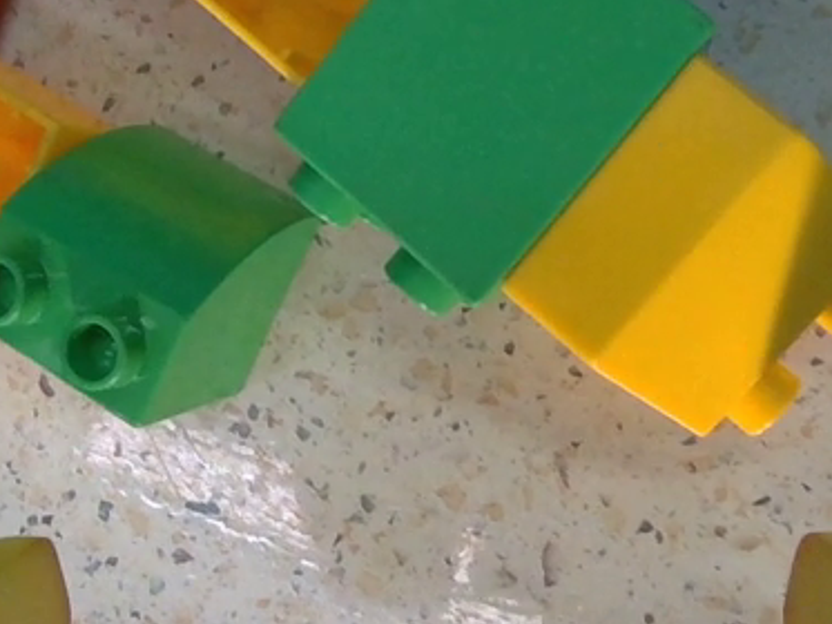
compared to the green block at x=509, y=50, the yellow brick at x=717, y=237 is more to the right in this shot.
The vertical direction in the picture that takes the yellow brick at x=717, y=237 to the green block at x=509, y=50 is up.
